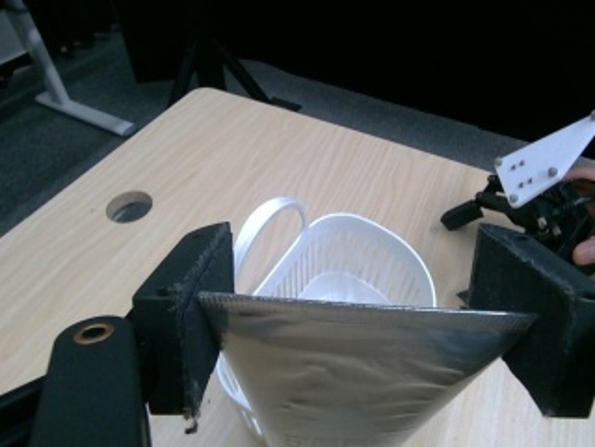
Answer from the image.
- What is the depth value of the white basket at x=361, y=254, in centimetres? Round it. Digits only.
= 33
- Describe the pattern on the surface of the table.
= The tabletop has a light wood grain pattern with fine streaks.
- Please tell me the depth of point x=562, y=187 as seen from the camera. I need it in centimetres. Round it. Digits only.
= 31
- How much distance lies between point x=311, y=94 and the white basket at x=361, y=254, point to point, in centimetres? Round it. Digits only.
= 143
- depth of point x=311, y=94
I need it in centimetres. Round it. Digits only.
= 165
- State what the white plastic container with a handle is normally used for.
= Holding or carrying small items
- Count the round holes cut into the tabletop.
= One hole
